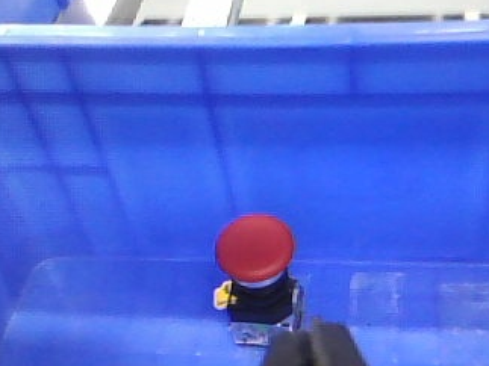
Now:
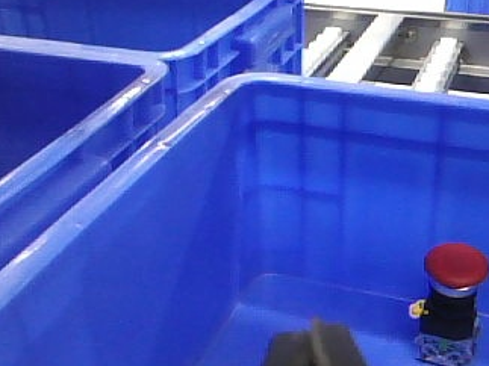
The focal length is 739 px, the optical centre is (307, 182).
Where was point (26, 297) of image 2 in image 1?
out of view
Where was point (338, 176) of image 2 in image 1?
[92, 145]
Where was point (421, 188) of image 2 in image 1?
[200, 145]
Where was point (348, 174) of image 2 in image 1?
[105, 141]
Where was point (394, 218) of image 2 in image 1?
[178, 181]
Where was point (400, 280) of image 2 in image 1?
[208, 241]
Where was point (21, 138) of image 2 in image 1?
out of view
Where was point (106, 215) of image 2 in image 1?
out of view
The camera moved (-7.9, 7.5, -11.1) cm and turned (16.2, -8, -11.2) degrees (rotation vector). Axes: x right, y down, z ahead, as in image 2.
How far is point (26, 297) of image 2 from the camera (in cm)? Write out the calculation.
Match in image 1: out of view, so can't triangulate
Estimated depth ≈ 28.9 cm
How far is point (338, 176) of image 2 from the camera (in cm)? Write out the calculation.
Match in image 1: (92, 145)
Lens distortion: small
Without the rotation = (92, 145) rotated by (-16.2, 8, 11.2) degrees = (188, 323)
Parallax in x = 188 − 338 = -150 px
Pixels from centre = 188 − 307 = -119 px
Depth = (focal length × move right − pixels from centre × move ahead) ÷ parallax = (739 × (-7.9) − (-119) × (-11.1)) ÷ (-150) = (-5838.1 − 1320.9) ÷ (-150) = -7159 ÷ (-150) = 47.7 cm
